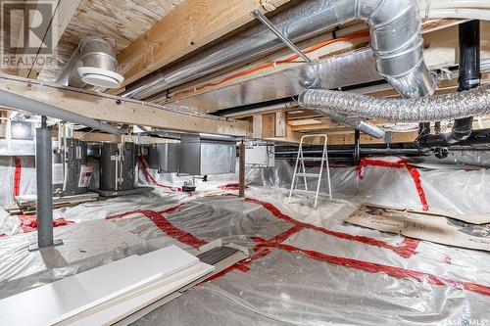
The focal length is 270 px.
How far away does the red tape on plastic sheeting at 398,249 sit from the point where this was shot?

2.32 m

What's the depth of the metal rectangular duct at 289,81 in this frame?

2.04 m

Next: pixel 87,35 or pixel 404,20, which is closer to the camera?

pixel 404,20

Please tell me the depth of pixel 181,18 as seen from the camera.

1.52 m

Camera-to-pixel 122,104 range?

2.59 m

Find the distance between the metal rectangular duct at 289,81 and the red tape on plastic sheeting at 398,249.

1.72 m

